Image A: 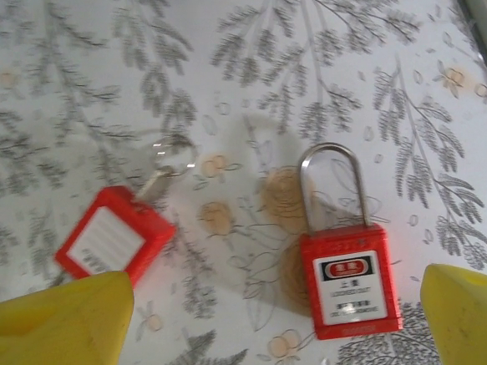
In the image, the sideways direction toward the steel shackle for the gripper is right.
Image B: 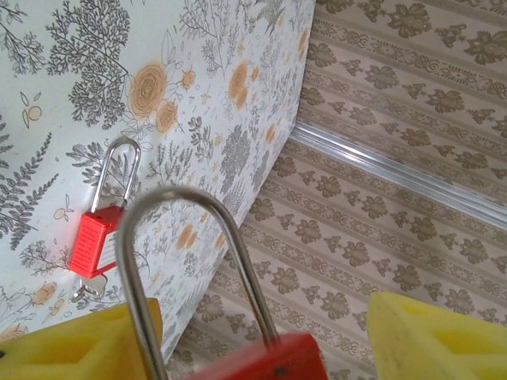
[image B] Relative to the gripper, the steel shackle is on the left.
